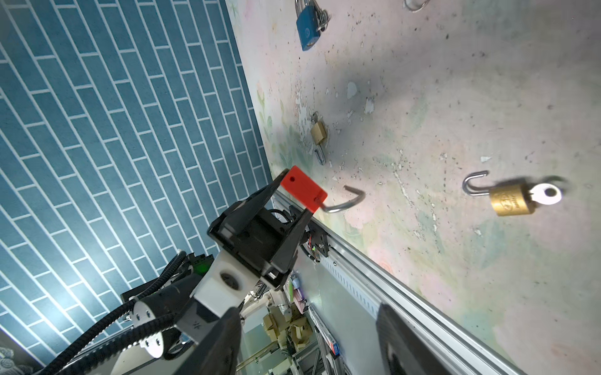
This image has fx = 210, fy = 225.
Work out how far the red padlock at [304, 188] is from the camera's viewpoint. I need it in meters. 0.186 m
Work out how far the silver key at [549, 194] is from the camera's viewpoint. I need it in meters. 0.136 m
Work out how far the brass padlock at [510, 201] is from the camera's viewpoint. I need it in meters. 0.151 m
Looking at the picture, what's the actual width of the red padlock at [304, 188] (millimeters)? 21 mm
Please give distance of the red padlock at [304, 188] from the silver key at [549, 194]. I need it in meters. 0.166 m
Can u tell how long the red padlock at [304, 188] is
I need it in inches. 1.6 in
